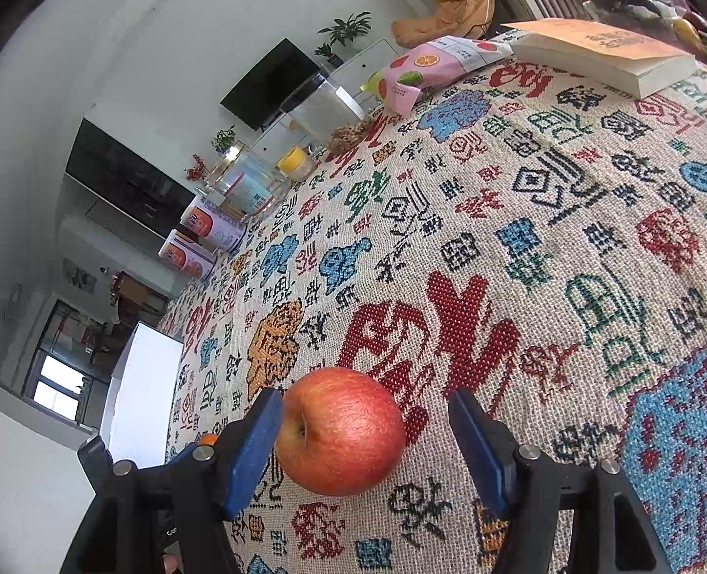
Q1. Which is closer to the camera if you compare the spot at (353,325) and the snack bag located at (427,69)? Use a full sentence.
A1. Between the spot at (353,325) and the snack bag located at (427,69), the one that comes first in depth is the spot at (353,325).

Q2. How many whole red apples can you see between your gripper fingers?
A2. There is one red apple between my gripper fingers.

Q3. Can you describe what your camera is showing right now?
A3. My gripper is open around a red apple on a colorful patterned cloth, with a book, a pink bag, jars and canisters farther back in a room that looks tilted.

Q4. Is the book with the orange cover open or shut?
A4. The book is shut.

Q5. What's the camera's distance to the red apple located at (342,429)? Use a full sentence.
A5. From the viewpoint of this photo, the red apple located at (342,429) is 114 millimetres away.

